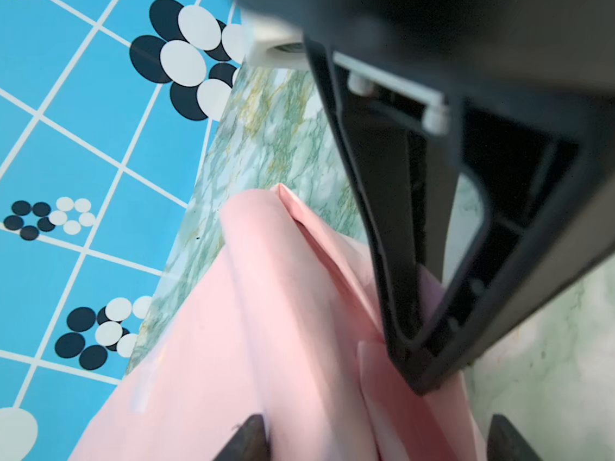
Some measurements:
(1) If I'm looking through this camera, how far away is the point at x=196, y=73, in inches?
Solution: Its depth is about 20.7 inches.
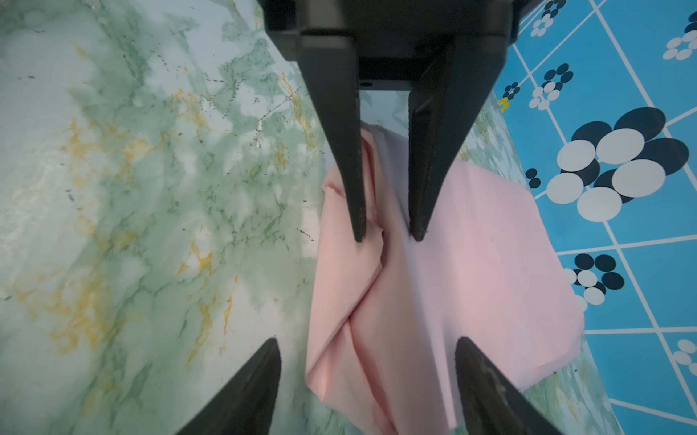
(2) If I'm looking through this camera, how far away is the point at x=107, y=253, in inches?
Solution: Its depth is about 4.6 inches.
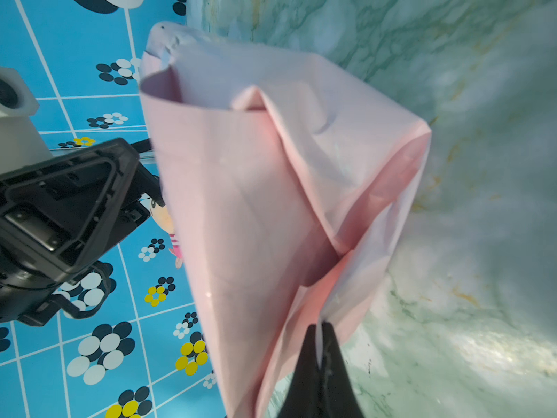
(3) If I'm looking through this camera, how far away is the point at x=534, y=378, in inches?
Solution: Its depth is about 2.7 inches.
